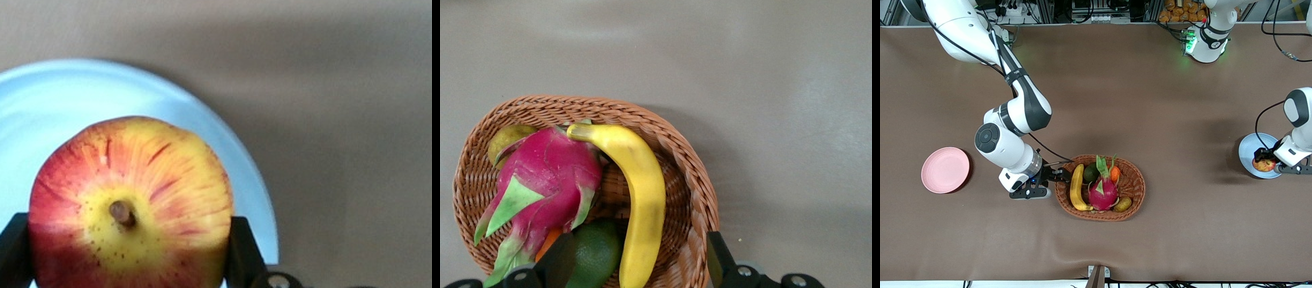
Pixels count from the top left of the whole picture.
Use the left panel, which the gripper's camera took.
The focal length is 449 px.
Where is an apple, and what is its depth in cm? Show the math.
Pixel: (130, 193)
Edges: (29, 213), (225, 243)
Size in the image = sqrt((225 - 29)**2 + (243 - 213)**2) = 198 px
Real size ~ 6.3 cm
Distance = focal length * real size / size in the image = 449 * 6.3 / 198 = 14.3 cm
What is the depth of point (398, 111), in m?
0.234
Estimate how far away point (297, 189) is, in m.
0.242
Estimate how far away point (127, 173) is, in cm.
13.7
